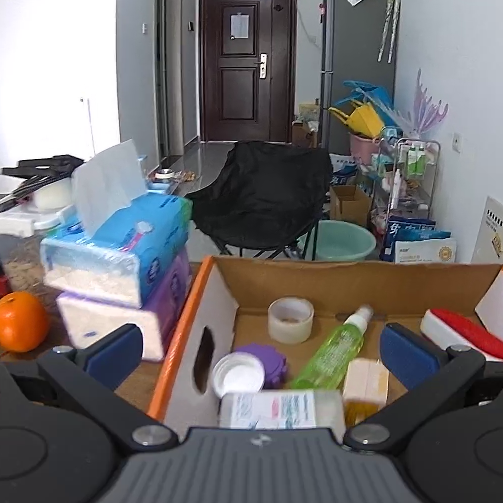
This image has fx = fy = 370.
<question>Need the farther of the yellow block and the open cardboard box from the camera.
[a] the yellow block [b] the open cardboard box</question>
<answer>b</answer>
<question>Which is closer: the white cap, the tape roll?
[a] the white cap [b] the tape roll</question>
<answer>a</answer>
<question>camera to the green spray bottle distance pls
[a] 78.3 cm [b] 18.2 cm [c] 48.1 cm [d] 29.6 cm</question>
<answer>d</answer>
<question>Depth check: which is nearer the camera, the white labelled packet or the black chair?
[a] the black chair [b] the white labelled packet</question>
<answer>b</answer>
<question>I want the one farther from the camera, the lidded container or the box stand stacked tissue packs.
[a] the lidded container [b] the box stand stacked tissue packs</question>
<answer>a</answer>
